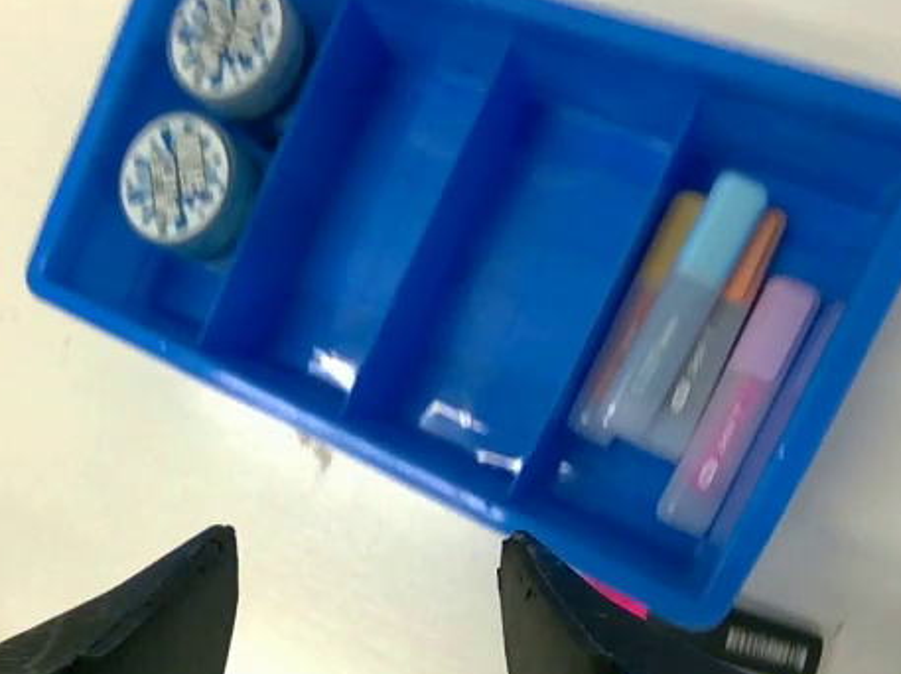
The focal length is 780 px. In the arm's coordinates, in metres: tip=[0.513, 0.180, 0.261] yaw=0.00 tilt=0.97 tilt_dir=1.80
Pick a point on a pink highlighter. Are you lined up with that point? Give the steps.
Pink highlighter: pixel (779, 322)
Going straight down, the gripper lands at: (540, 515)
Offset right in the image ≈ 0.105 m
Offset up in the image ≈ 0.084 m
Image right, in the arm's axes = (cos(yaw), sin(yaw)) = (cos(0.00), sin(0.00)) = (1.000, 0.000)
Image up, in the arm's axes = (-sin(yaw), cos(yaw)) = (0.000, 1.000)
Move = offset right × image right + offset up × image up = 0.105 × (1.000, 0.000) + 0.084 × (0.000, 1.000) = (0.105, 0.084) m
New position = tip + move = (0.513, 0.180) + (0.105, 0.084) = (0.618, 0.264) m
Length of the move = √(0.105² + 0.084²) = 0.134 m
Lined up (within 0.02 m)? 0.134 ≥ 0.02, so no
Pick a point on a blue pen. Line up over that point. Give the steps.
Blue pen: pixel (708, 255)
Going straight down, the gripper lands at: (540, 515)
Offset right in the image ≈ 0.076 m
Offset up in the image ≈ 0.110 m
Image right, in the arm's axes = (cos(yaw), sin(yaw)) = (cos(0.00), sin(0.00)) = (1.000, 0.000)
Image up, in the arm's axes = (-sin(yaw), cos(yaw)) = (0.000, 1.000)
Move = offset right × image right + offset up × image up = 0.076 × (1.000, 0.000) + 0.110 × (0.000, 1.000) = (0.076, 0.110) m
New position = tip + move = (0.513, 0.180) + (0.076, 0.110) = (0.589, 0.290) m
Length of the move = √(0.076² + 0.110²) = 0.134 m
Lined up before moving (within 0.02 m)? 0.134 ≥ 0.02, so no
